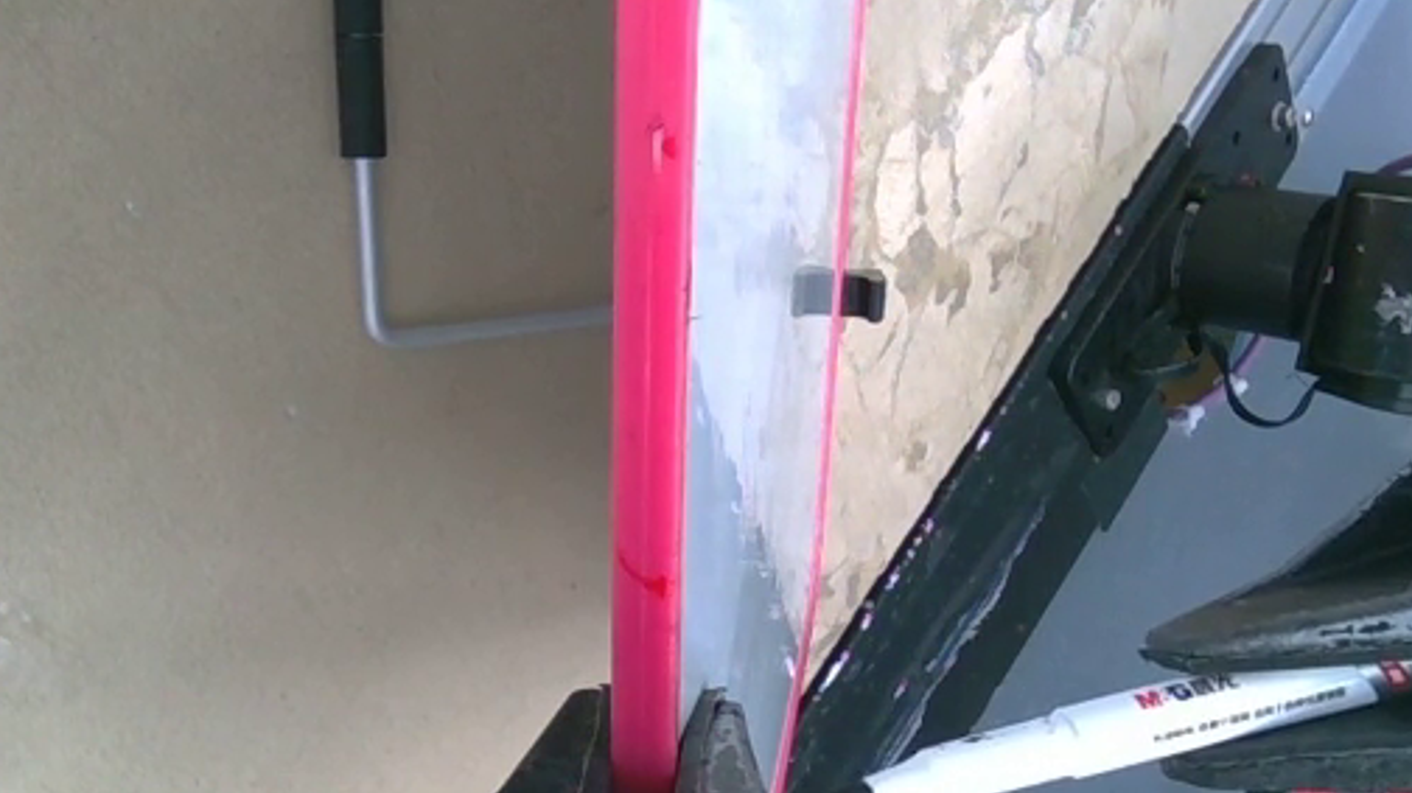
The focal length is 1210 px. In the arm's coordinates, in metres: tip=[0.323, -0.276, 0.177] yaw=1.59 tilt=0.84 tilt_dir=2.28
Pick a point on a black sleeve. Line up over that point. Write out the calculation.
Black sleeve: pixel (357, 91)
Going straight down, the gripper lands at: (184, 434)
Error right in the image ≈ 0.045 m
Error up in the image ≈ 0.072 m
Image right, in the arm's axes = (cos(yaw), sin(yaw)) = (cos(1.59), sin(1.59)) = (-0.019, 1.000)
Image up, in the arm's axes = (-sin(yaw), cos(yaw)) = (-1.000, -0.019)
Move = error right · image right + error up · image up = 0.045 · (-0.019, 1.000) + 0.072 · (-1.000, -0.019) = (-0.073, 0.044) m
New position = tip + move = (0.323, -0.276) + (-0.073, 0.044) = (0.250, -0.232) m
Distance to move = √((-0.073)² + 0.044²) = 0.085 m
Already lined up (within 0.02 m)? 0.085 ≥ 0.02, so no
